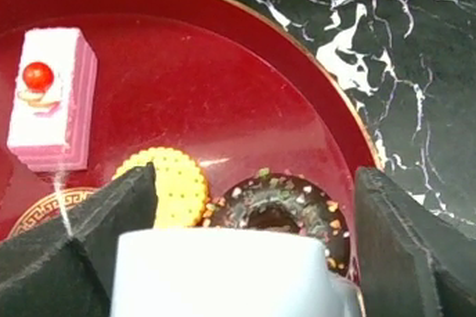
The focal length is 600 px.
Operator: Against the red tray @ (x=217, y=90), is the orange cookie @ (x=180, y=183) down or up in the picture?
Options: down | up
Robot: down
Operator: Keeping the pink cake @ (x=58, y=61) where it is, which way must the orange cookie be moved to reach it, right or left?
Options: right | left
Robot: left
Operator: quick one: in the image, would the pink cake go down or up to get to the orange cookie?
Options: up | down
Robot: down
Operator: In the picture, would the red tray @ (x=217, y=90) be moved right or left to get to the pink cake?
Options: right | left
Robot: left
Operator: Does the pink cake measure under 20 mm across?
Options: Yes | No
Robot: No
